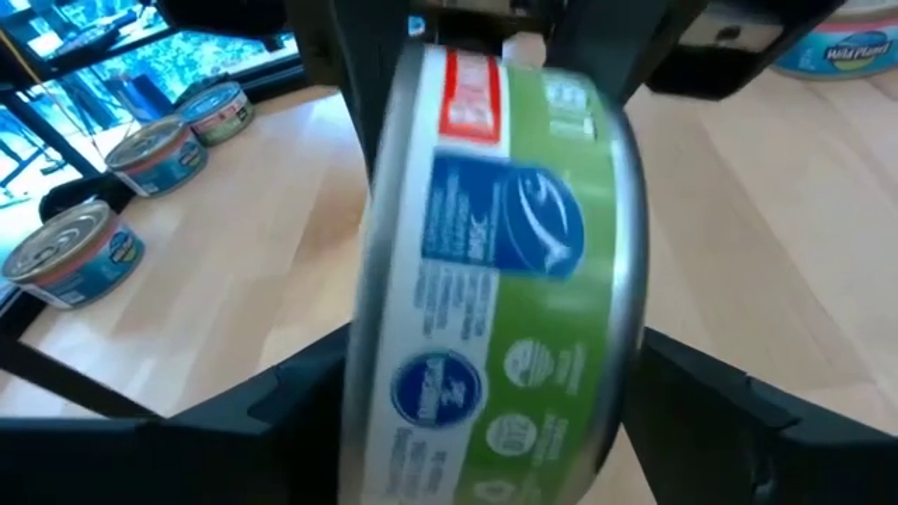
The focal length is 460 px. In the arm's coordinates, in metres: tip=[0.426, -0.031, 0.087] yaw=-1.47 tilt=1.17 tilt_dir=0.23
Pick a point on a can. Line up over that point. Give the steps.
Can: pixel (497, 334)
Going straight down, the gripper lands at: (494, 336)
Gap right in the image ≈ 0.008 m
Gap up in the image ≈ -0.031 m
Image right, in the arm's axes = (cos(yaw), sin(yaw)) = (cos(-1.47), sin(-1.47)) = (0.101, -0.995)
Image up, in the arm's axes = (-sin(yaw), cos(yaw)) = (0.995, 0.101)
Move = gap right × image right + gap up × image up = 0.008 × (0.101, -0.995) + (-0.031) × (0.995, 0.101) = (-0.030, -0.011) m
Goal = tip + move = (0.426, -0.031) + (-0.030, -0.011) = (0.396, -0.042) m
Distance to move = √((-0.030)² + (-0.011)²) = 0.032 m
Lined up before the move (within 0.02 m)? 0.032 ≥ 0.02, so no
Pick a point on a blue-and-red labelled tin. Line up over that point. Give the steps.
Blue-and-red labelled tin: pixel (160, 156)
Going straight down, the gripper lands at: (494, 336)
Gap right in the image ≈ -0.316 m
Gap up in the image ≈ 0.311 m
Image right, in the arm's axes = (cos(yaw), sin(yaw)) = (cos(-1.47), sin(-1.47)) = (0.101, -0.995)
Image up, in the arm's axes = (-sin(yaw), cos(yaw)) = (0.995, 0.101)
Move = gap right × image right + gap up × image up = -0.316 × (0.101, -0.995) + 0.311 × (0.995, 0.101) = (0.278, 0.346) m
Goal = tip + move = (0.426, -0.031) + (0.278, 0.346) = (0.704, 0.315) m
Distance to move = √(0.278² + 0.346²) = 0.444 m
Lined up before the move (within 0.02 m)? 0.444 ≥ 0.02, so no
